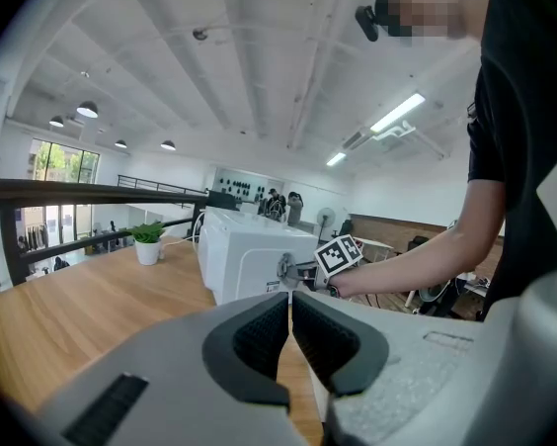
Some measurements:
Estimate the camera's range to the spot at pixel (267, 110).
3.4 metres.
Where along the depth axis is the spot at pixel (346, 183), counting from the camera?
5.3 metres.
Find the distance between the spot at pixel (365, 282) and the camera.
0.3 metres.
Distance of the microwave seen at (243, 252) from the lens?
0.4 metres.
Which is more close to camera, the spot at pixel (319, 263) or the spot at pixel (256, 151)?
The spot at pixel (319, 263).
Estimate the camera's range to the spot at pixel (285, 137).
4.7 metres.
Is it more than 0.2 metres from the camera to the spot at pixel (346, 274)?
Yep.
